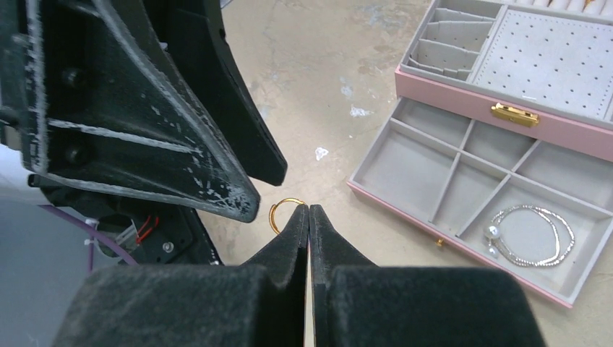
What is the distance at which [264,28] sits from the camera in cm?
48.8

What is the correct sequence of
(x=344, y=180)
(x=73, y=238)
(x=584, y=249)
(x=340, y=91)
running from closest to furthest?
(x=584, y=249)
(x=344, y=180)
(x=340, y=91)
(x=73, y=238)

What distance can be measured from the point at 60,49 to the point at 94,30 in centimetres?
1.2

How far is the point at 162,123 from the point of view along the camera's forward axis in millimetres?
115

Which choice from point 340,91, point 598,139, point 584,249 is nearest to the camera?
point 598,139

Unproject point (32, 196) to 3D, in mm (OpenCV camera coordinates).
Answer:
(-275, 17, 304)

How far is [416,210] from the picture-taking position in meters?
0.333

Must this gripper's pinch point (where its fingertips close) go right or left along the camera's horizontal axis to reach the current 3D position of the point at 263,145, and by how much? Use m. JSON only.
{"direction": "left", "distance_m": 0.023}

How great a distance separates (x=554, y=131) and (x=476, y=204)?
0.304ft

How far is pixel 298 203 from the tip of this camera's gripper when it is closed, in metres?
0.232

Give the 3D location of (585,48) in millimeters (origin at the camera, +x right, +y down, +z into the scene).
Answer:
(235, -112, 266)

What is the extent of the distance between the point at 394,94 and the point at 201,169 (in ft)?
1.052

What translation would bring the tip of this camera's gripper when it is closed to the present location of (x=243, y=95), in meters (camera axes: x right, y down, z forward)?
(-0.032, -0.056, 0.004)

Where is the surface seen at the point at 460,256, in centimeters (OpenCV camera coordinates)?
(14.8, 7.8, 31.2)

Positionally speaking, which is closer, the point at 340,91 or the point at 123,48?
the point at 123,48

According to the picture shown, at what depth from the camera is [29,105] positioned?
0.104 m

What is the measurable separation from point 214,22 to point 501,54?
0.262 m

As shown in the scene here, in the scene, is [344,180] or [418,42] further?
[344,180]

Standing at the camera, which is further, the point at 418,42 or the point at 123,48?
the point at 418,42

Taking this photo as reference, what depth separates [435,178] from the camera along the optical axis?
1.104ft

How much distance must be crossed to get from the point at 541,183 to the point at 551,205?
23 millimetres

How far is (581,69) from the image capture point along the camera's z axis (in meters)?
0.261

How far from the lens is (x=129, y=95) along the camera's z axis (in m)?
0.112

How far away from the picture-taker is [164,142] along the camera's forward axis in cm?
11.7

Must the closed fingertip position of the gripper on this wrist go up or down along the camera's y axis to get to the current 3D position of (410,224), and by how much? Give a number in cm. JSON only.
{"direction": "down", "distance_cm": 3.4}

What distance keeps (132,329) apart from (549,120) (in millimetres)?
320

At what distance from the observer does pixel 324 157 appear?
390 millimetres
